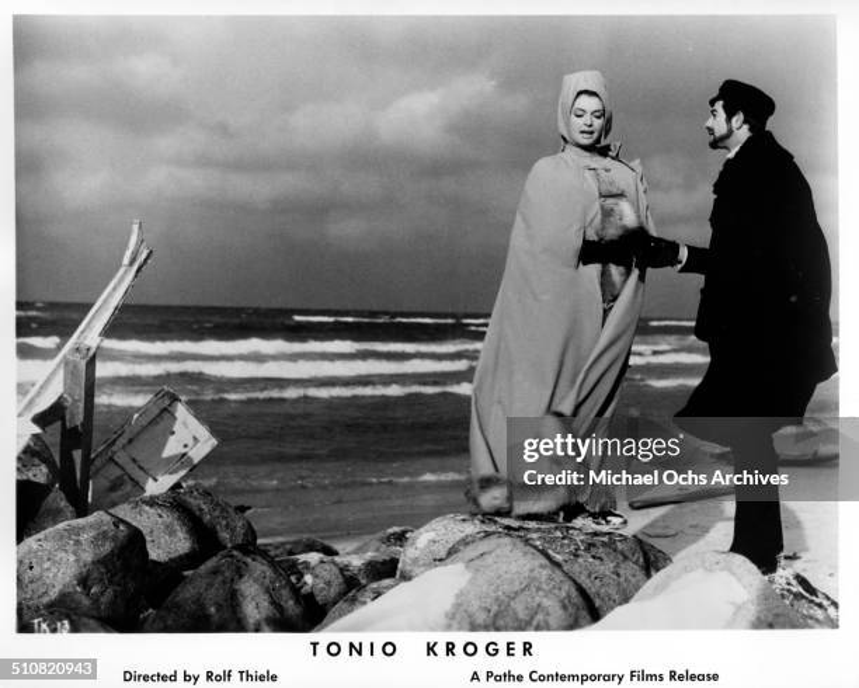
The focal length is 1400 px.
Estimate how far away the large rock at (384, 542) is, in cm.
778.1
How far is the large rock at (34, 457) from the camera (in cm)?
737.5
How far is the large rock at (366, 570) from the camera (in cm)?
740.6
